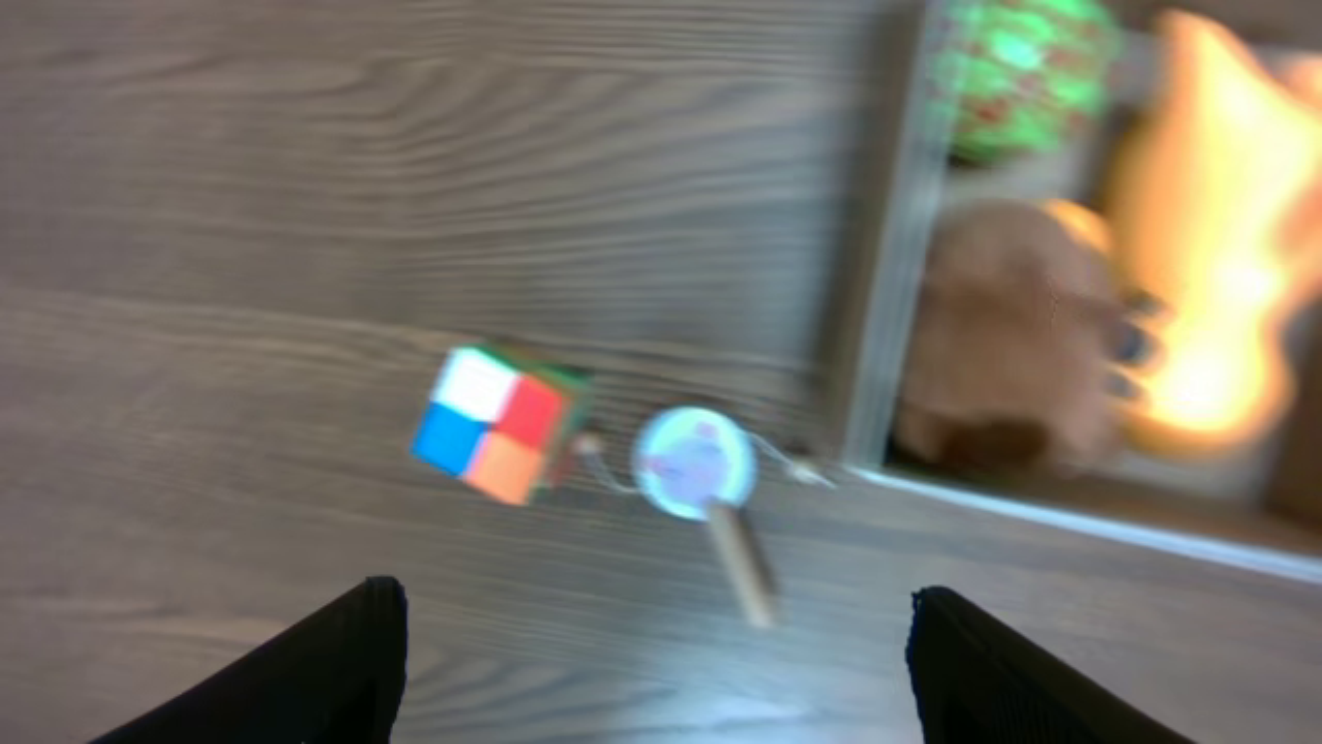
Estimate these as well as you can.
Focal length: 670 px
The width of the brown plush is 6.2 cm.
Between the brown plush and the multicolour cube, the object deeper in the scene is the multicolour cube.
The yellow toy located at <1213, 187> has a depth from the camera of 22.1 cm.
